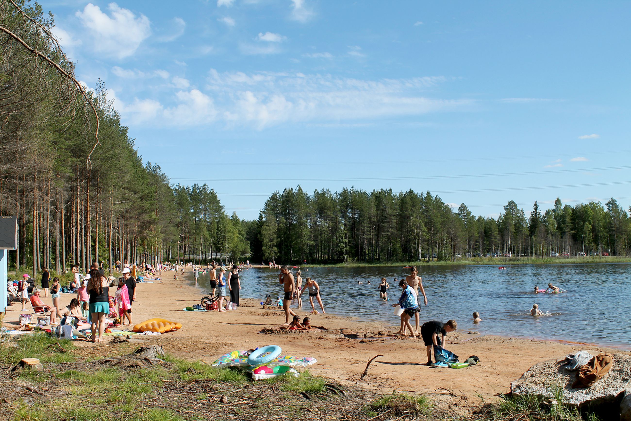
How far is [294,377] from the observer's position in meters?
7.10

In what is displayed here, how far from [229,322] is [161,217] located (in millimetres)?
50155

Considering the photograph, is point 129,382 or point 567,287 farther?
point 567,287

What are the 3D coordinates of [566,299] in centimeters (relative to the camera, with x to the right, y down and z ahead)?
(1468, 517, 2577)

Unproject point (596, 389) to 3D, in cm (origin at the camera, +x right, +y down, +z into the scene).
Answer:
(354, 225, 555)

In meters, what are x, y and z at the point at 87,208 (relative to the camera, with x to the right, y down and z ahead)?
(-16.53, -0.12, 31.98)

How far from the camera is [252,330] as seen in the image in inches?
544

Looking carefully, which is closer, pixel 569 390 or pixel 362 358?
pixel 569 390

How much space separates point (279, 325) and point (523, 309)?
44.1 ft

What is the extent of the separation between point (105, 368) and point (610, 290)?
33.9m

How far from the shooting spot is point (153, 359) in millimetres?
7875

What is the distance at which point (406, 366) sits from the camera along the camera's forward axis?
8.91 m

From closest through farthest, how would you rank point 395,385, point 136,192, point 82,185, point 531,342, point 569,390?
point 569,390, point 395,385, point 531,342, point 82,185, point 136,192

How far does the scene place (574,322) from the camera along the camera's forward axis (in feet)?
57.2

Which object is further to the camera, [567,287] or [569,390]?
[567,287]

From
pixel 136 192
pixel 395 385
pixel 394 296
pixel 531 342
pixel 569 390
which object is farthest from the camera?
pixel 136 192

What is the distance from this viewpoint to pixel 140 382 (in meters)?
6.45

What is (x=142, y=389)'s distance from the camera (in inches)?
240

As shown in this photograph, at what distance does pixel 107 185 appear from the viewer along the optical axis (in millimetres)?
34312

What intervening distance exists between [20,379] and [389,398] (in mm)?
5129

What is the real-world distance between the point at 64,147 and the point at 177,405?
2535 centimetres

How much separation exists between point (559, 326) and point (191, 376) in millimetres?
14670

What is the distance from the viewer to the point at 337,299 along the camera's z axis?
87.0 ft
